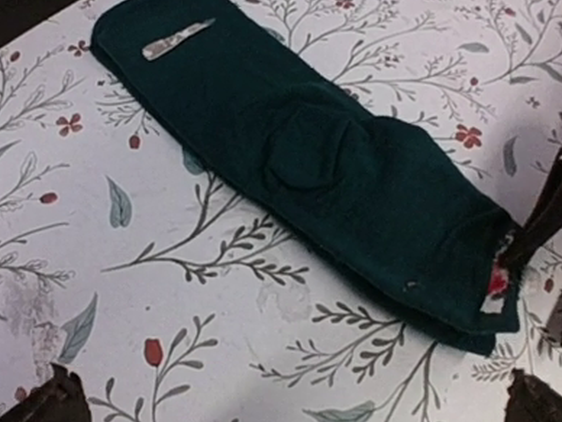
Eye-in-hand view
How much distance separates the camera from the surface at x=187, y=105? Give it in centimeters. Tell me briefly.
From the viewpoint of this photo, the surface at x=187, y=105 is 23.2 centimeters away.

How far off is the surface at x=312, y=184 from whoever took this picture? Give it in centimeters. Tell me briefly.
Along the camera's viewing axis, the surface at x=312, y=184 is 21.6 centimeters out.

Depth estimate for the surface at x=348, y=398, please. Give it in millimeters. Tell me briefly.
From the viewpoint of this photo, the surface at x=348, y=398 is 188 millimeters away.

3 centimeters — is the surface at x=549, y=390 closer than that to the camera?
no

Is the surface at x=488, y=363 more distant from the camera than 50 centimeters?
no

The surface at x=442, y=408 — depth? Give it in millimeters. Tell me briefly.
The surface at x=442, y=408 is at a depth of 190 millimeters.

